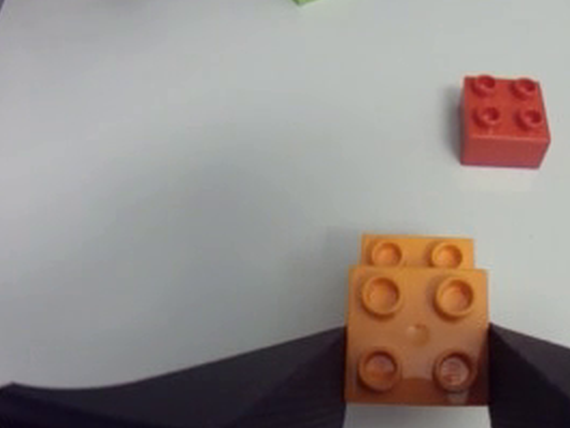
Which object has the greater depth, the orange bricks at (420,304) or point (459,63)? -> It's point (459,63).
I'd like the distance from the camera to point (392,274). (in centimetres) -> Somewhere near 11.0 centimeters.
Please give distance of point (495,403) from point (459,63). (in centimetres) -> It's about 16.5 centimeters.
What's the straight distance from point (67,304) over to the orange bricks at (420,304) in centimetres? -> Roughly 14.1 centimeters in a straight line.
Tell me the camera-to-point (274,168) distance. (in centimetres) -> Around 19.4 centimeters.
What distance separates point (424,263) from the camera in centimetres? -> Somewhere near 13.2 centimeters.
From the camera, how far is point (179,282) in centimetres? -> About 17.7 centimeters from the camera.
